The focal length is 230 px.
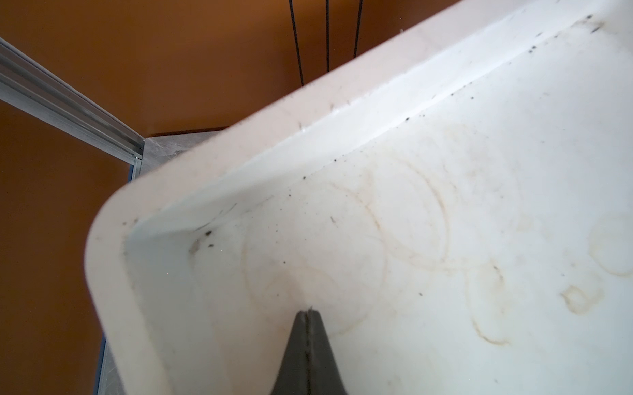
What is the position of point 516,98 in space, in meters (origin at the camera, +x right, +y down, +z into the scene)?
(0.094, -0.044, 0.109)

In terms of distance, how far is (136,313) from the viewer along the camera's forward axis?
0.237 feet

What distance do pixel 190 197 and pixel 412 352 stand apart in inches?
4.04

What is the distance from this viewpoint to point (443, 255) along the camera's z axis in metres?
0.099

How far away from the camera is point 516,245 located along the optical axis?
0.098 meters

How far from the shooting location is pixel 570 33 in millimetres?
108

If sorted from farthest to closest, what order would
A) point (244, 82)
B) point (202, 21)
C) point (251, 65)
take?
point (244, 82) > point (251, 65) > point (202, 21)

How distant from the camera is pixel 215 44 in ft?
0.883

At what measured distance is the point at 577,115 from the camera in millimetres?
108

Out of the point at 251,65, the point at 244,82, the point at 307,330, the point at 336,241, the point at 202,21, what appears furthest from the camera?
the point at 244,82

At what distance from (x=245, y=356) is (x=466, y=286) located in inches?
3.84

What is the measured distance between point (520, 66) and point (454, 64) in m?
0.047

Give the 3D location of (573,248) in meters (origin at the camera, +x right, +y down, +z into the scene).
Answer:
(0.106, 0.020, 0.097)

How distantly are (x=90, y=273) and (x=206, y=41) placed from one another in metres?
0.281

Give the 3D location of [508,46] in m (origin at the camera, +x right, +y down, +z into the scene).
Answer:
(0.080, -0.059, 0.097)

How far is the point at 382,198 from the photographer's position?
10.6 cm

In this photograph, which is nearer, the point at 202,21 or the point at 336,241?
the point at 336,241

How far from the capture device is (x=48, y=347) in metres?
0.287

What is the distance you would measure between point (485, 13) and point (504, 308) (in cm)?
10.5

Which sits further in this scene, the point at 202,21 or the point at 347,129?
the point at 202,21

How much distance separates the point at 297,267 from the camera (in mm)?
102

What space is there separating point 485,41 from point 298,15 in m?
0.221

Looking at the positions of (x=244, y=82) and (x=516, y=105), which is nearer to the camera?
(x=516, y=105)
